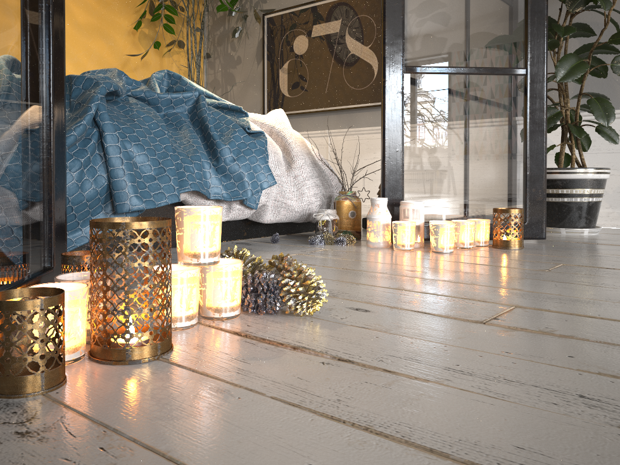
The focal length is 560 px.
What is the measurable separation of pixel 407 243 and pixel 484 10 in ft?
3.17

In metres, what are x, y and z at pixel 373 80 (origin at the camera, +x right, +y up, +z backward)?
(0.43, 1.02, -3.69)

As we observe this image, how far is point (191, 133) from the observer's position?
77.9 inches

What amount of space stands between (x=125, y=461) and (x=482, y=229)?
5.62 feet

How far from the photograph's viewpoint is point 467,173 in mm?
2144

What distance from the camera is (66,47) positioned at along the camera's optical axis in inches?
149

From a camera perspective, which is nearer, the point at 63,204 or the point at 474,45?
the point at 63,204

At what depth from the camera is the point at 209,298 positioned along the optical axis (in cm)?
97

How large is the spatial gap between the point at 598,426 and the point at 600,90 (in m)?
2.76

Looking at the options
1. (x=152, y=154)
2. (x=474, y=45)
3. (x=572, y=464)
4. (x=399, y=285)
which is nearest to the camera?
(x=572, y=464)

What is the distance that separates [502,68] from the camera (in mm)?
2113

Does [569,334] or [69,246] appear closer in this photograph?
[569,334]

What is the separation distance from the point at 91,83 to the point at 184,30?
3201mm

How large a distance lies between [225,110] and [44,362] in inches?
71.5

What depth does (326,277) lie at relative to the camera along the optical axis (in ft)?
4.64

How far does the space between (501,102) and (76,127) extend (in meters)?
1.53

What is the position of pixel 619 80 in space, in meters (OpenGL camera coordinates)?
(1.57, 0.77, -2.81)

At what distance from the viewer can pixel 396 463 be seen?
50 cm

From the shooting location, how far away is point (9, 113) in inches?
34.2

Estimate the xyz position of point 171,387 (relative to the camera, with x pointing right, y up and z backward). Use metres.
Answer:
(-0.16, -0.18, -0.67)

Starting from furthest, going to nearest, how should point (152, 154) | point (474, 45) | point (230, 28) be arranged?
point (230, 28), point (474, 45), point (152, 154)

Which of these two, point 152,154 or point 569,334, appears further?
point 152,154

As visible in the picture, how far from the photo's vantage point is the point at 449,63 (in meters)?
2.10
